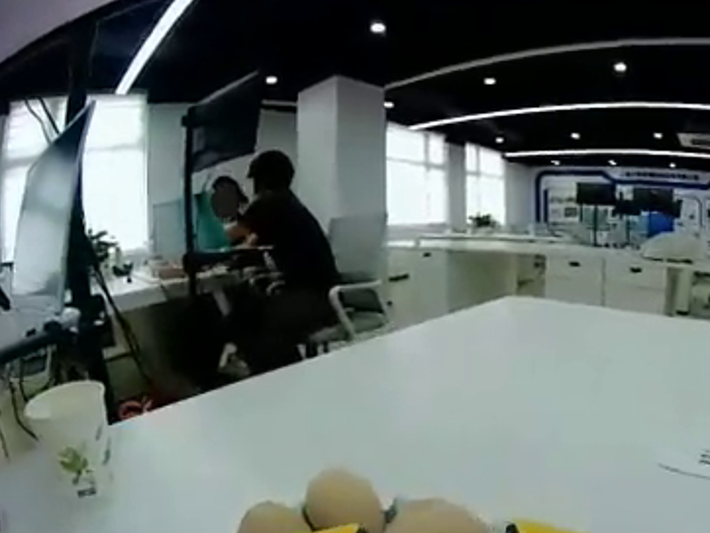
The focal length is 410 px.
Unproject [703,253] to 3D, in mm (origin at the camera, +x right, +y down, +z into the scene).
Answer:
(2206, -187, 1987)

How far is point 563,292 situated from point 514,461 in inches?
94.25

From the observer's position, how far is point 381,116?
15.016 feet

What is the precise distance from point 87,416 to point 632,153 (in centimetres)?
681.8

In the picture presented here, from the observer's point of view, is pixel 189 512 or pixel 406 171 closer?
pixel 189 512

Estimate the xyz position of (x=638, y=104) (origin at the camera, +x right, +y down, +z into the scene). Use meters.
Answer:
(3.205, -2.127, 3.851)

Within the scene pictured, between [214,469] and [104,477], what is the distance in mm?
94

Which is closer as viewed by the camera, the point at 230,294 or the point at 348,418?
the point at 348,418

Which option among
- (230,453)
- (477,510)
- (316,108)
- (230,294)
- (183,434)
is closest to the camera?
(477,510)

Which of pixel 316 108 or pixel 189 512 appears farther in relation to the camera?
pixel 316 108

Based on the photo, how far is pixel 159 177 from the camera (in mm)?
4126

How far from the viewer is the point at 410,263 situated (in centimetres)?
327.0

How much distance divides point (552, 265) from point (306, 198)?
2.78m

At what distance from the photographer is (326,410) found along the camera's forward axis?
0.40 meters

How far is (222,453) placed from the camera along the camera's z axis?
320 mm

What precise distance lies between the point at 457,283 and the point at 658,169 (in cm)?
454.3

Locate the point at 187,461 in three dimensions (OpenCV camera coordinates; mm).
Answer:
(-151, 157, 306)

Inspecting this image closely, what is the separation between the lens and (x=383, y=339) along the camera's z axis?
644 mm

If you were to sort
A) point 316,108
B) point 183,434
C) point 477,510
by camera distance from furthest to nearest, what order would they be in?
point 316,108, point 183,434, point 477,510

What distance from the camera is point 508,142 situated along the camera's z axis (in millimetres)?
5985

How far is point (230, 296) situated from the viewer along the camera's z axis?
200.3 centimetres

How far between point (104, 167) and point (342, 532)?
4.60 meters

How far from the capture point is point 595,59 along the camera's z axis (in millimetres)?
3410
